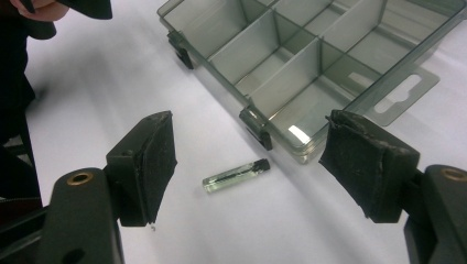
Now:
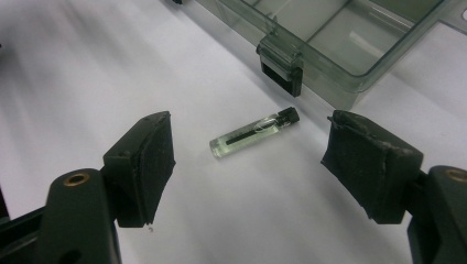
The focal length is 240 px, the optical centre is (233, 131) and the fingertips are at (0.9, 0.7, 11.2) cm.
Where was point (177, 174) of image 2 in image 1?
[177, 203]
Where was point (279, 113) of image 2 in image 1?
[254, 163]
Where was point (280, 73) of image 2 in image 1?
[254, 134]
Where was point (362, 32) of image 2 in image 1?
[323, 104]
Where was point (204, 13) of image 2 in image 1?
[209, 78]
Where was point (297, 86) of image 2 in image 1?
[268, 144]
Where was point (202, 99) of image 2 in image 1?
[200, 145]
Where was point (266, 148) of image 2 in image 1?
[245, 188]
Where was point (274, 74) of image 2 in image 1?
[252, 133]
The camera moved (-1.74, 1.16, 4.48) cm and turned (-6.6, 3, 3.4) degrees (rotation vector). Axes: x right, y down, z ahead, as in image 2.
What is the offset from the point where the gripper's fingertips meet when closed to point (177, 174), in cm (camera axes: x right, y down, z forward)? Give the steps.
In image 1: (177, 203)
Lens distortion: small
Without the rotation = (177, 203) rotated by (6.6, -3, -3.4) degrees = (169, 178)
Disparity in x = 169 - 177 = -8 px, too small to triangulate
Estimated depth: about 14.4 cm
Right of the camera = (x - centre x) * depth / focal length = (177 - 233) * 14.4 / 240 = -3.4 cm
Down from the camera = (y - centre y) * depth / focal length = (174 - 131) * 14.4 / 240 = 2.6 cm
Offset = (right, down, depth) - fingertips = (-3.4, 2.6, 14.4) - (0.9, 0.7, 11.2) = (-4.3, 1.9, 3.2) cm
Between the fingers? no
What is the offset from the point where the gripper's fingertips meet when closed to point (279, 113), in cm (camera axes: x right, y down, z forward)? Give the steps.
In image 1: (254, 163)
Lens distortion: small
Without the rotation = (254, 163) rotated by (6.6, -3, -3.4) degrees = (242, 134)
Disparity in x = 242 - 279 = -37 px
Pixels from centre = 242 - 233 = 9 px
Depth = (focal length * move right - pixels from centre * move ahead) / disparity = (240 * (-1.74) - 9 * 4.48) / (-37) = (-417.6 - 40.32) / (-37) = -457.92 / (-37) = 12.4 cm
Right of the camera = (x - centre x) * depth / focal length = (279 - 233) * 12.4 / 240 = 2.4 cm
Down from the camera = (y - centre y) * depth / focal length = (113 - 131) * 12.4 / 240 = -0.9 cm
Offset = (right, down, depth) - fingertips = (2.4, -0.9, 12.4) - (0.9, 0.7, 11.2) = (1.5, -1.6, 1.2) cm
Between the fingers? no
